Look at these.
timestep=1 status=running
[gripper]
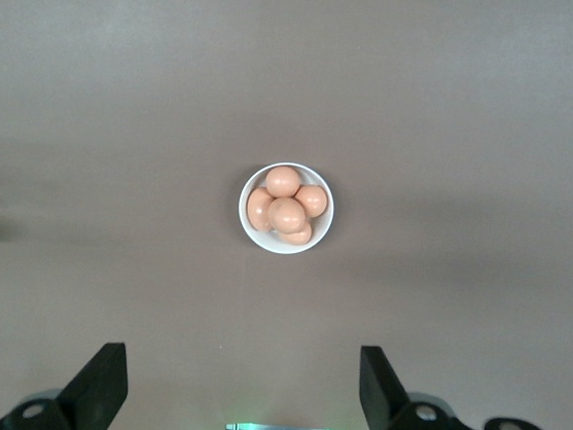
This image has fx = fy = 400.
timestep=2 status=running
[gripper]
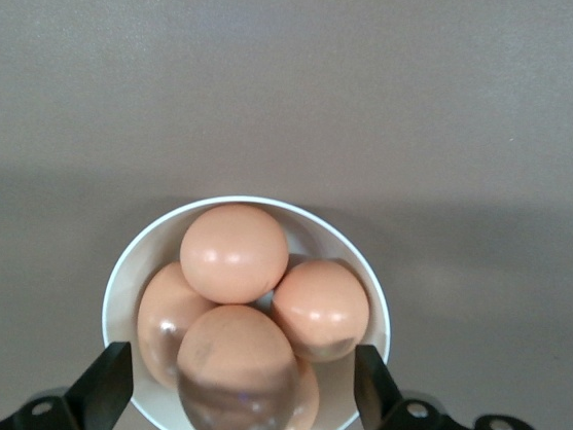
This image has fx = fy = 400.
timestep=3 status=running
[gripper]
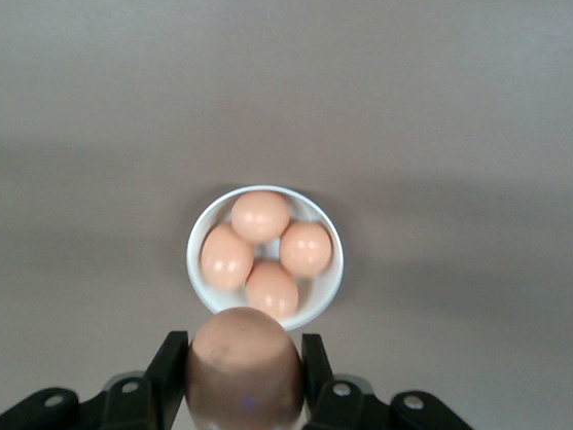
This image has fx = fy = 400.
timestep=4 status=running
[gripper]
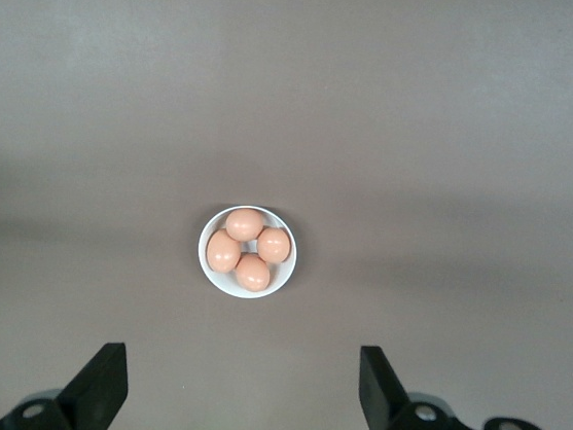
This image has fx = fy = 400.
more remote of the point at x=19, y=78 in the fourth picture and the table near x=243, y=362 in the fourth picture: The table near x=243, y=362 in the fourth picture.
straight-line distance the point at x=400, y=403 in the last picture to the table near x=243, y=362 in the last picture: 50.1cm.
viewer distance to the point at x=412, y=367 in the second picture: 21.5cm.
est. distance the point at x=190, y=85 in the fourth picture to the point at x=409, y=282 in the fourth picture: 37.9cm.
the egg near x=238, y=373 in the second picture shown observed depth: 13.6cm.
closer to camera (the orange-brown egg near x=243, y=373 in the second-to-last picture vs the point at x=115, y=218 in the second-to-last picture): The orange-brown egg near x=243, y=373 in the second-to-last picture.
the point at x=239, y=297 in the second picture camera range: 15.4cm.
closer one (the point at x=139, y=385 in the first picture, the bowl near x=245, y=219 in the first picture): The bowl near x=245, y=219 in the first picture.
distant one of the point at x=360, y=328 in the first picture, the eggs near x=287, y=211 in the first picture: The point at x=360, y=328 in the first picture.
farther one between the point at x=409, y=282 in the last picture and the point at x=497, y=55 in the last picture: The point at x=409, y=282 in the last picture.
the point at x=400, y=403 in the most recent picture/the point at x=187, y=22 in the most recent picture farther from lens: The point at x=187, y=22 in the most recent picture.
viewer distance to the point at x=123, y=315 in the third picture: 37.5cm.
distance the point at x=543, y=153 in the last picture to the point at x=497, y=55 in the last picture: 13.3cm.
